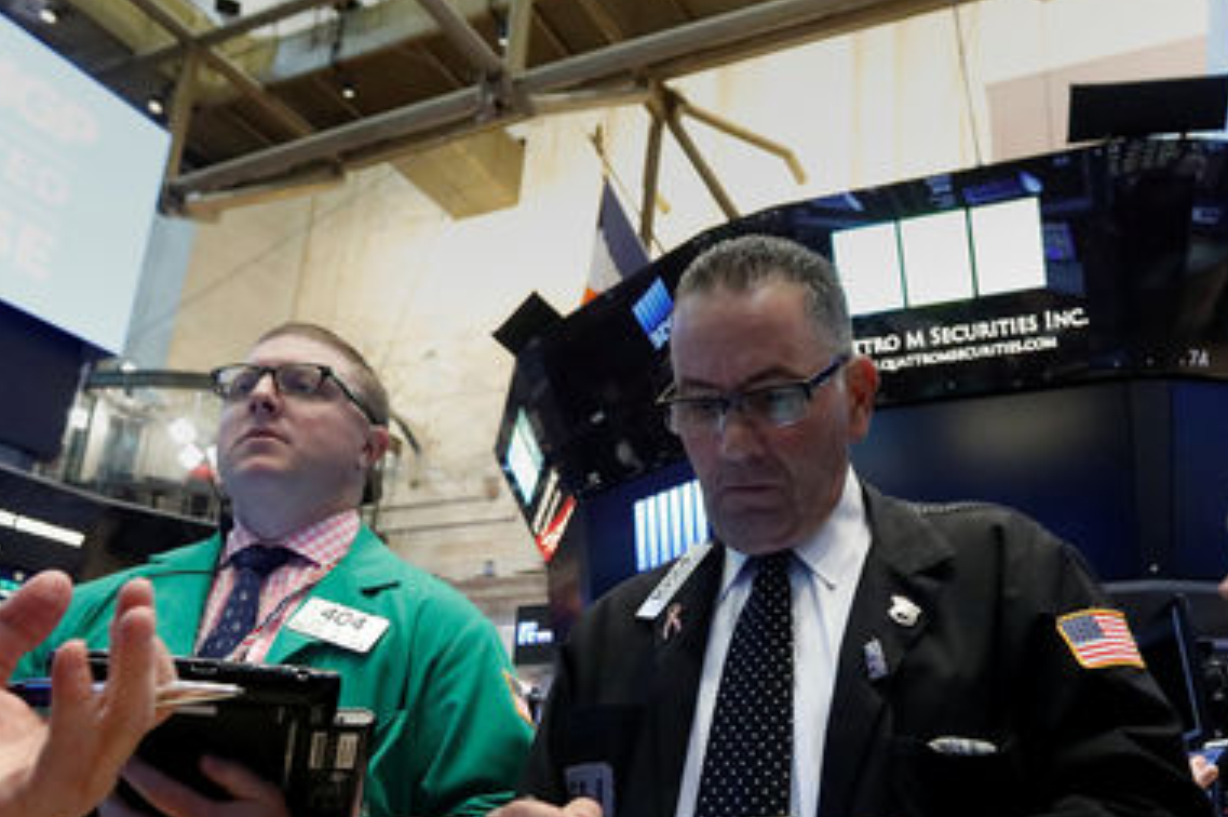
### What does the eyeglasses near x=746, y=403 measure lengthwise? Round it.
approx. 14 cm

